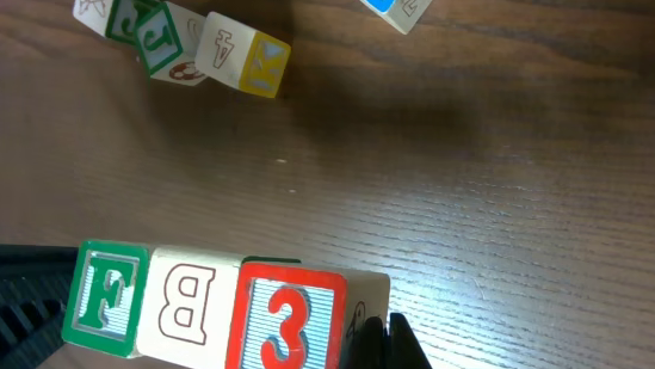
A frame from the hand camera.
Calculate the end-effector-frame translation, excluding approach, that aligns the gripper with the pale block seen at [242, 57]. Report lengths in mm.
To center the pale block seen at [242, 57] on the tool axis, the gripper moves 63 mm left and 59 mm up.
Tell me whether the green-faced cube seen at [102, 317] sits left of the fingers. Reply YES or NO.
YES.
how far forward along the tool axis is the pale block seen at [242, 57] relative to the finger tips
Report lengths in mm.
To be level with the pale block seen at [242, 57], the gripper must still advance 121 mm.
